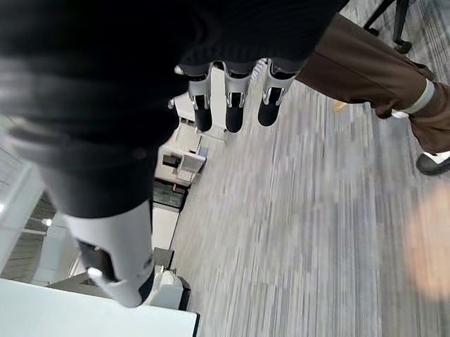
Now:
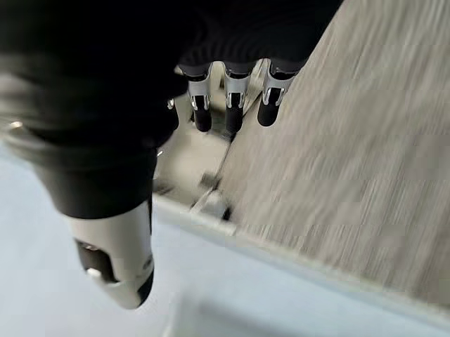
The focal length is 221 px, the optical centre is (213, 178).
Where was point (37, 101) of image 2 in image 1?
on the gripper
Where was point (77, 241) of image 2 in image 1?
on the gripper
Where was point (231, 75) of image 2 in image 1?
on the gripper
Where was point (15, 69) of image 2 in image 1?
on the gripper
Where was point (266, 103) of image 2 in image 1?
on the gripper
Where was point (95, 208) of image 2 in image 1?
on the gripper
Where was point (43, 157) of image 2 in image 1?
on the gripper
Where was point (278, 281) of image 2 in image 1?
out of view
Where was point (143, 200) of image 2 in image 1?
on the gripper
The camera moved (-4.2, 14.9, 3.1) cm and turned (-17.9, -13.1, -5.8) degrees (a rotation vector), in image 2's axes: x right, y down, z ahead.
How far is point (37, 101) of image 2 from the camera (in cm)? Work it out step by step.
In image 1: it moves with the camera, so can't triangulate
Depth ≈ 4.2 cm
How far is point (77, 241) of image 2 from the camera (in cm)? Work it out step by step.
In image 1: it moves with the camera, so can't triangulate
Depth ≈ 7.0 cm
